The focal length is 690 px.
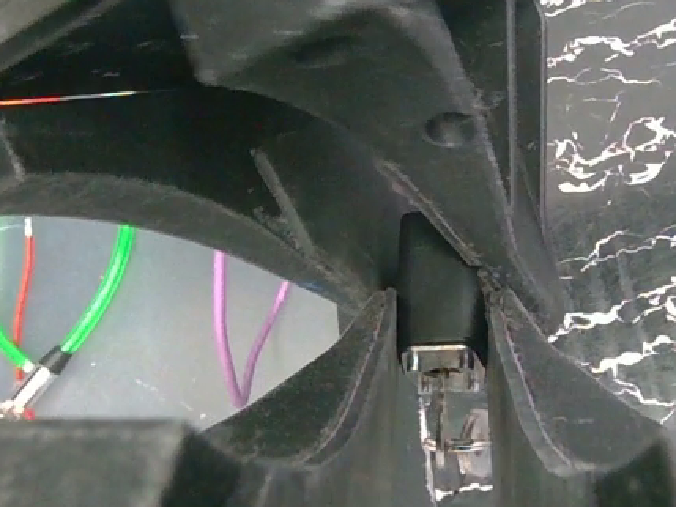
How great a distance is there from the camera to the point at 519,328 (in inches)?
4.65

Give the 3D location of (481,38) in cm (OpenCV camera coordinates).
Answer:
(2.9, -4.4, 13.6)

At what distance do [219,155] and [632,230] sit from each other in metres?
0.428

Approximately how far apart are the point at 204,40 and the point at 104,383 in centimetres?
61.2

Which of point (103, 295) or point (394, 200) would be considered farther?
point (103, 295)

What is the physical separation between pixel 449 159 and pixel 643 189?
1.404 feet

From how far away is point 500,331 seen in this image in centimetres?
11.9

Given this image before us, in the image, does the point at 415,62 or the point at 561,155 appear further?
the point at 561,155

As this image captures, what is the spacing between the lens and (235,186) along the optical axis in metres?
0.130

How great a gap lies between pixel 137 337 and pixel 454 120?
580mm

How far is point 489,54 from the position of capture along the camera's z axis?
137mm

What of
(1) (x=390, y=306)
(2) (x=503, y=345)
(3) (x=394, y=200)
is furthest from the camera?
(3) (x=394, y=200)

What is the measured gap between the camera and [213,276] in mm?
629

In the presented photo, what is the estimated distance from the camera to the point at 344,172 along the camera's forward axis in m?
0.153

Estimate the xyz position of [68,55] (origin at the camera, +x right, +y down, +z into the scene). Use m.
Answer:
(-0.036, -0.027, 0.097)

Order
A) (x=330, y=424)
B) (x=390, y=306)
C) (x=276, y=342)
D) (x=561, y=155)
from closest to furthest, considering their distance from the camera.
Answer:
(x=330, y=424), (x=390, y=306), (x=561, y=155), (x=276, y=342)

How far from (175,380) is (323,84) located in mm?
558

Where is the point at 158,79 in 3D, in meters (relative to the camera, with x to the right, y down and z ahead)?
(-0.029, -0.029, 0.116)

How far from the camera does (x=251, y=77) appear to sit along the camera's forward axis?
0.086 meters

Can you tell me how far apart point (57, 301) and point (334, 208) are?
609 millimetres

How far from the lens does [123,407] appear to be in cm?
63.5

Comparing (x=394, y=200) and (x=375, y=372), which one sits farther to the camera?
(x=394, y=200)

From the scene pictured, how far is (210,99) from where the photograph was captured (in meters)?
0.129
